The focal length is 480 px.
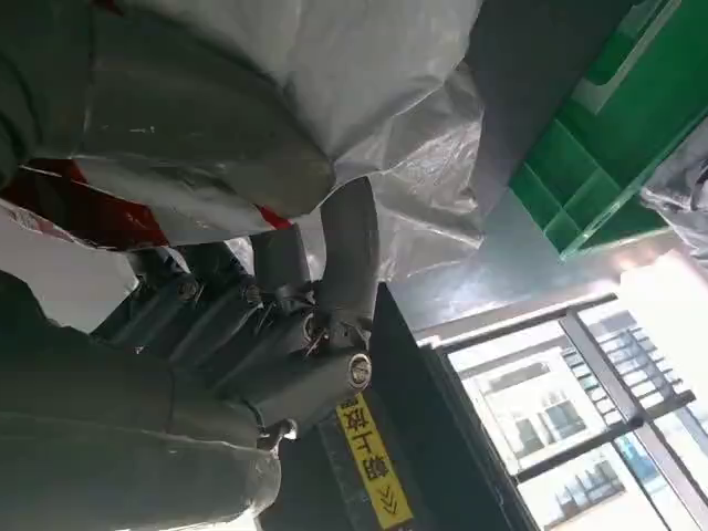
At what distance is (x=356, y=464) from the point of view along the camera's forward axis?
301mm

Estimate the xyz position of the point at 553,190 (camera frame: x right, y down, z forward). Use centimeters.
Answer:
(16.5, -6.2, 40.6)

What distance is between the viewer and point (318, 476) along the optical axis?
29.2 cm

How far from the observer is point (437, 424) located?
32.6cm

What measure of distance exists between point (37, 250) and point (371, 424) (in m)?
0.234

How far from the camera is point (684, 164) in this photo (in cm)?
31.1

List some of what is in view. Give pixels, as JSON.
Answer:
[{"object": "crumpled bag", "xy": [334, 77]}]

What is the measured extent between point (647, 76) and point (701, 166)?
0.243ft

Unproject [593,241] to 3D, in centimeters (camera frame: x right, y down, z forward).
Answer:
(20.0, -2.0, 41.1)

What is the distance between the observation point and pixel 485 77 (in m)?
0.306

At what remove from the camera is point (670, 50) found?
0.315m

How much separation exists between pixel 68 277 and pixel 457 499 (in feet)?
0.951

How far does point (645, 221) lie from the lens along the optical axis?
425mm

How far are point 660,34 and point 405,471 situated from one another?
1.067 feet

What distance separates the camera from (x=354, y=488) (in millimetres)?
292
